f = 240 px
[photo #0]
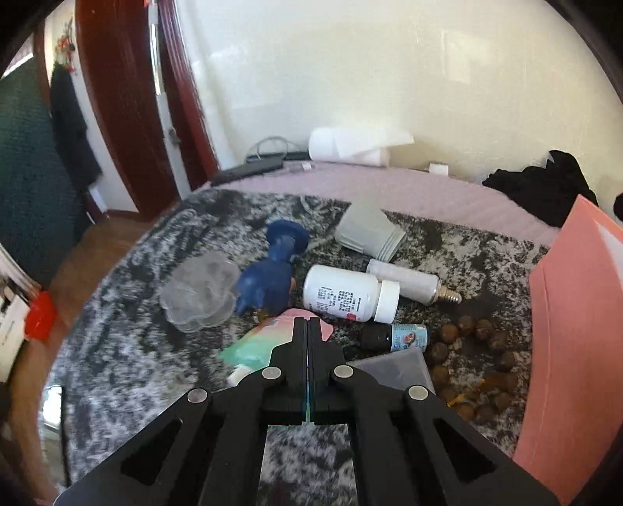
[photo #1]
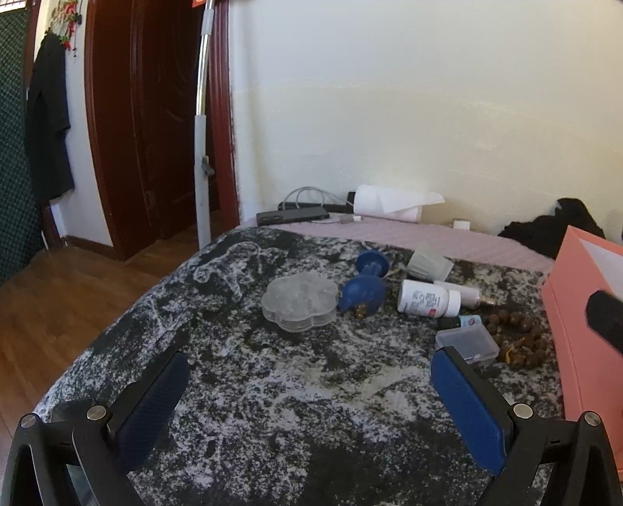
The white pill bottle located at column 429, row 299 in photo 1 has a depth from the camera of 321 mm.
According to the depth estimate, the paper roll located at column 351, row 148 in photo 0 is 388 mm from the camera.
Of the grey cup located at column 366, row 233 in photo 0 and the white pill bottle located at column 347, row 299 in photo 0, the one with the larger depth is the grey cup.
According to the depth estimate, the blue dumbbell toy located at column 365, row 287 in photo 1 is 338 mm from the camera.
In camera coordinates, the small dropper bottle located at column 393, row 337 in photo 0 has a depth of 173 mm.
